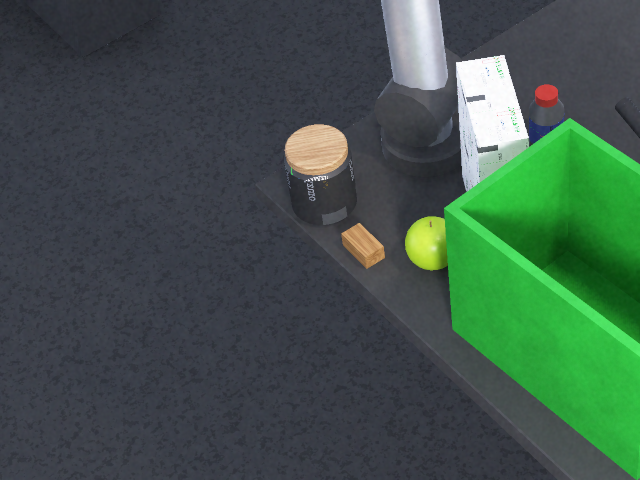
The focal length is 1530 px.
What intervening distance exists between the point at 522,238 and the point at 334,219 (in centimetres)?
27.6

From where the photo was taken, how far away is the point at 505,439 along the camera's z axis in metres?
2.540

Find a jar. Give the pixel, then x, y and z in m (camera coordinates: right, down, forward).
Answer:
(320, 174), at (0.001, -0.083, 1.940)

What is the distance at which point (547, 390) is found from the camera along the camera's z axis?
1761mm

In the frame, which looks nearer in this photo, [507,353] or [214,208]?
[507,353]

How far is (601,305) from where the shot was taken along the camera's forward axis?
1.872 m

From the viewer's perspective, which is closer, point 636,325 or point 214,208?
point 636,325

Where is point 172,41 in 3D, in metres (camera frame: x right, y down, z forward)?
(-0.318, -0.428, 3.304)

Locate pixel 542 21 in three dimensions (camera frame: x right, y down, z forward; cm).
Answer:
(32.4, -31.9, 223.3)

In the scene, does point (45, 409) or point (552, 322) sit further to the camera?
point (45, 409)

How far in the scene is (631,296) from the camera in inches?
73.80

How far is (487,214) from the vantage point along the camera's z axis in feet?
5.770

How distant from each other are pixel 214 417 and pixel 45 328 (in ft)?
1.288

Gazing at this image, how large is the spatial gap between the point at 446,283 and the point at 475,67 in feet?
0.893

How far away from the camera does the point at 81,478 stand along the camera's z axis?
101.59 inches

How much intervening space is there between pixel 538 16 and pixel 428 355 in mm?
620

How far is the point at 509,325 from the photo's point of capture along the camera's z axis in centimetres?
174.6

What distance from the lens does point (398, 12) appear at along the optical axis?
1.876m
